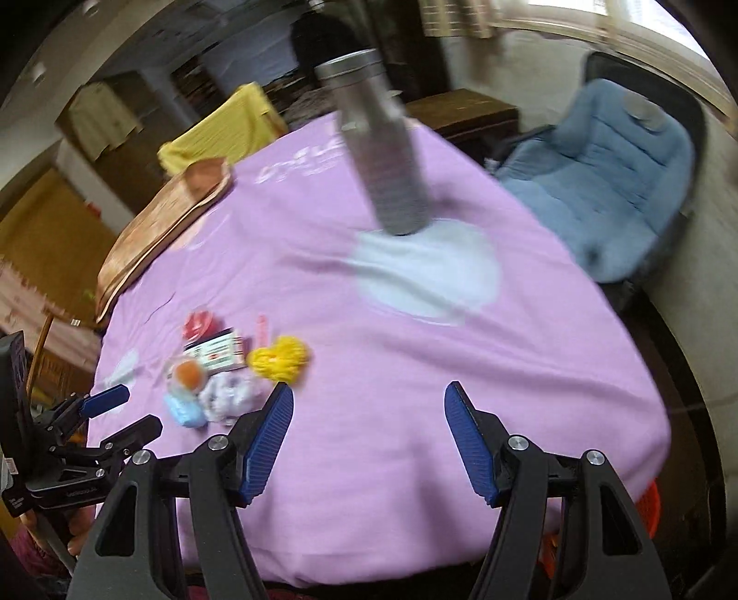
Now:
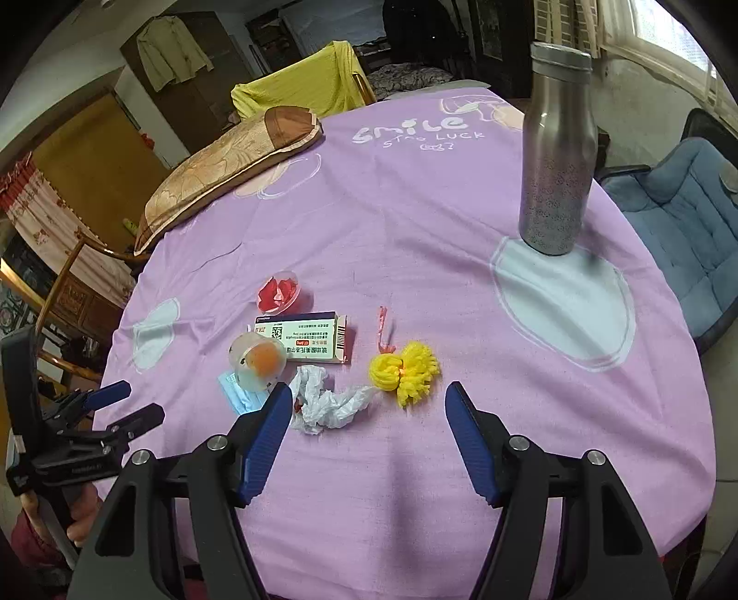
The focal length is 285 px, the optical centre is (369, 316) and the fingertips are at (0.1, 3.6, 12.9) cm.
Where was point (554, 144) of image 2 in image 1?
[368, 139]
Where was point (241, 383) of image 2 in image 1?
[178, 399]
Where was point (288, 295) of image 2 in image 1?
[203, 323]
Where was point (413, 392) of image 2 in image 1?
[282, 373]
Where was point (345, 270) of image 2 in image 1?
[244, 294]
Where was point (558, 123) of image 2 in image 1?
[366, 120]
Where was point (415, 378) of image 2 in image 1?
[282, 363]
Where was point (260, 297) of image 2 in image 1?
[185, 329]
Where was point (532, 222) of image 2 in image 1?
[378, 212]
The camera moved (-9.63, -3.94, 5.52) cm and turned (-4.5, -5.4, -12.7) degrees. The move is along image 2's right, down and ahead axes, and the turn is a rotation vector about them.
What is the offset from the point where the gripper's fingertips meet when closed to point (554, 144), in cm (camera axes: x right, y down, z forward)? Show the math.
Same point in image 1: (368, 139)
Lens distortion: too large to triangulate
Estimated depth ≈ 16.1 cm
Right of the camera ≈ 14.8 cm
Down from the camera ≈ -13.8 cm
Offset = (right, down, depth) - fingertips = (14.8, -13.8, 16.1) - (0.1, 3.6, 12.9) = (14.7, -17.4, 3.2) cm
Is that point where the fingertips would close? no
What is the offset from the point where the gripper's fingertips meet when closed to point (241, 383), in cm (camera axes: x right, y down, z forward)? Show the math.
Same point in image 1: (178, 399)
Lens distortion: significant, but it mostly cancels in the depth
Without the rotation = (178, 399) rotated by (4.5, 5.4, 12.7) degrees = (207, 334)
Shift in y = 334 - 383 = -49 px
Pixels from centre = 334 - 316 = 18 px
Depth = (focal length * move down - pixels from centre * move ahead) / shift = (285 * (-3.94) - 18 * 5.52) / (-49) = (-1122.9 - 99.36) / (-49) = -1222.26 / (-49) = 24.9 cm
Right of the camera ≈ -12.3 cm
Down from the camera ≈ 6.5 cm
Offset = (right, down, depth) - fingertips = (-12.3, 6.5, 24.9) - (0.1, 3.6, 12.9) = (-12.4, 2.9, 12.0) cm
Is that point where the fingertips would close? no
